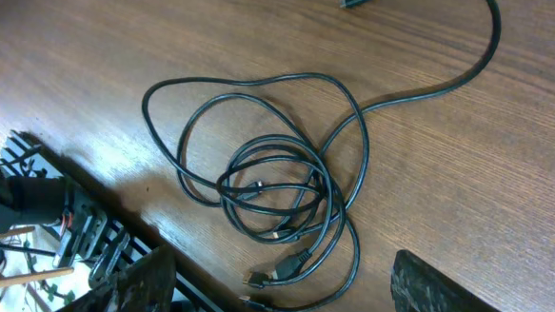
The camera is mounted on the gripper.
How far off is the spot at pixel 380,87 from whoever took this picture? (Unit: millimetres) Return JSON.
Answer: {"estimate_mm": 314}
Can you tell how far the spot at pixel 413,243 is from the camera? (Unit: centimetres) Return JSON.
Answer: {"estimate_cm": 28.2}
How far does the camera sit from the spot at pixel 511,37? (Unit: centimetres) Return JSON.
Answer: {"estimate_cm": 27.2}
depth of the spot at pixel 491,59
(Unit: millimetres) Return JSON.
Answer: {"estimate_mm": 276}
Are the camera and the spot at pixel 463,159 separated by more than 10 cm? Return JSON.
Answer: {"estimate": true}
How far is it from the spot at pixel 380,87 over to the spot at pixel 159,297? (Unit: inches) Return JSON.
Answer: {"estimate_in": 11.4}
